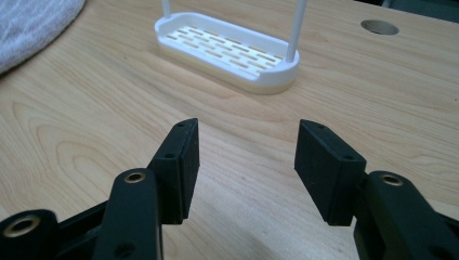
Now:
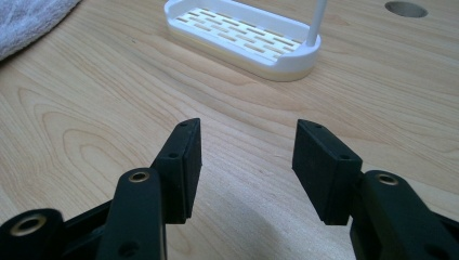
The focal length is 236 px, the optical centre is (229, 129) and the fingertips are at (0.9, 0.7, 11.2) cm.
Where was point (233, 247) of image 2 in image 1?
[216, 248]
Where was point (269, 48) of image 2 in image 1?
[252, 63]
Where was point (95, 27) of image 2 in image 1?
[89, 44]
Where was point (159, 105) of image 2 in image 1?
[149, 118]
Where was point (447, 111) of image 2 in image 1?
[414, 120]
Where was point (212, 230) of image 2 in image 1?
[197, 233]
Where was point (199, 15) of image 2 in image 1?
[188, 33]
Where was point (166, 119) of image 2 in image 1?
[156, 132]
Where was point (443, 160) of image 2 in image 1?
[409, 166]
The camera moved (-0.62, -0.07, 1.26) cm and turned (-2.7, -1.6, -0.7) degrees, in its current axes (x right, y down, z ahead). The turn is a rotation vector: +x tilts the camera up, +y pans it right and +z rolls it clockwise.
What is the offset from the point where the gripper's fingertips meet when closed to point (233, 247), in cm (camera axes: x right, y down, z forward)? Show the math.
In image 1: (216, 248)
Lens distortion: small
Corrected for the turn = (216, 248) rotated by (2.7, 1.6, 0.7) degrees = (221, 234)
Parallax in y = 234 - 247 = -13 px
Pixels from centre = 234 - 129 = 105 px
Depth = (focal length × move down - pixels from centre × move ahead) / parallax = (236 × (-0.07) - 105 × 1.26) / (-13) = (-16.52 - 132.3) / (-13) = -148.82 / (-13) = 11.4 cm
Right of the camera = (x - centre x) × depth / focal length = (233 - 229) × 11.4 / 236 = 0.2 cm
Down from the camera = (y - centre y) × depth / focal length = (247 - 129) × 11.4 / 236 = 5.7 cm
From the fingertips = (right, down, depth) - fingertips = (0.2, 5.7, 11.4) - (0.9, 0.7, 11.2) = (-0.7, 5.0, 0.2) cm
Would the fingertips close on that exact spot? no
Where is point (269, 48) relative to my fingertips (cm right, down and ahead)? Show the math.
In image 1: (252, 63)
Lens distortion: small
Corrected for the turn = (252, 63) rotated by (2.7, 1.6, 0.7) degrees = (260, 51)
Parallax in x = 260 - 269 = -9 px, too small to triangulate
Estimated depth ≈ 21.9 cm
Right of the camera = (x - centre x) × depth / focal length = (269 - 229) × 21.9 / 236 = 3.7 cm
Down from the camera = (y - centre y) × depth / focal length = (48 - 129) × 21.9 / 236 = -7.5 cm
From the fingertips = (right, down, depth) - fingertips = (3.7, -7.5, 21.9) - (0.9, 0.7, 11.2) = (2.8, -8.2, 10.7) cm
Would the fingertips close on that exact spot? no
